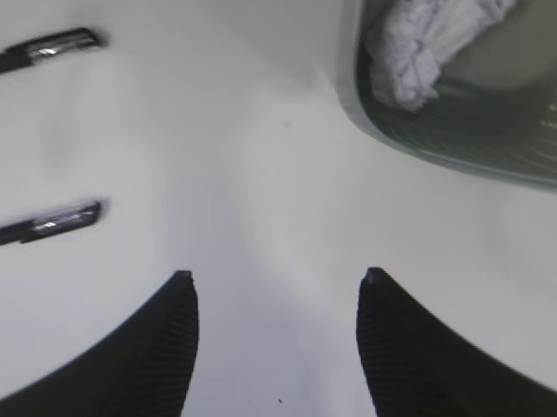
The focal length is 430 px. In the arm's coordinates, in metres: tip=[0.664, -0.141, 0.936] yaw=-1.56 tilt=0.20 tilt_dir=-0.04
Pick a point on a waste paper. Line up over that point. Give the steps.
Waste paper: at (431, 43)
Spot straight below the gripper: (269, 182)
Gap right in the picture: about 0.081 m
Gap up in the picture: about 0.077 m
Picture right, in the arm's axes = (cos(yaw), sin(yaw)) = (cos(-1.56), sin(-1.56)) = (0.011, -1.000)
Picture up, in the arm's axes = (-sin(yaw), cos(yaw)) = (1.000, 0.011)
Move = gap right * picture right + gap up * picture up = 0.081 * (0.011, -1.000) + 0.077 * (1.000, 0.011) = (0.078, -0.080) m
New position = tip + move = (0.664, -0.141) + (0.078, -0.080) = (0.742, -0.221) m
Length of the move = sqrt(0.078^2 + (-0.080)^2) = 0.112 m
Already lined up (within 0.02 m)? 0.112 >= 0.02, so no
